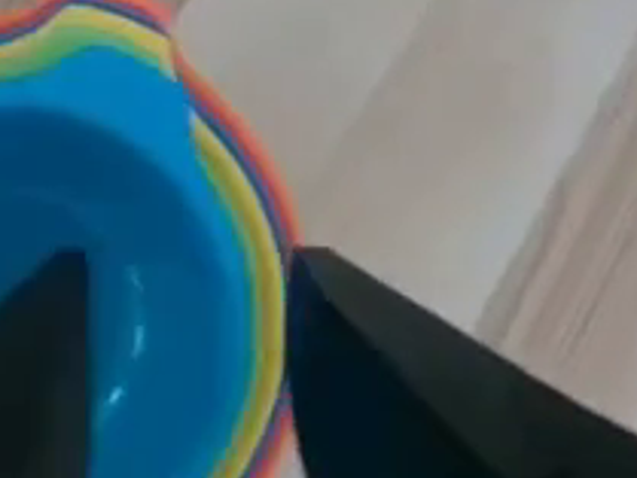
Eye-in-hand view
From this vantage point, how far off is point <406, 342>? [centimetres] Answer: Close to 8.4cm.
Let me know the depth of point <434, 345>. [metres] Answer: Looks like 0.084m.
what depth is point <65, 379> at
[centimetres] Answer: Approximately 7.6cm.
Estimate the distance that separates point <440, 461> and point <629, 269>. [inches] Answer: Straight line: 6.7in.
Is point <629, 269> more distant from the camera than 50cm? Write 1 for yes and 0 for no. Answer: 0
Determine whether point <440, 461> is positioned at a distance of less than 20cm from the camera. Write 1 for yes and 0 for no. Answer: 1
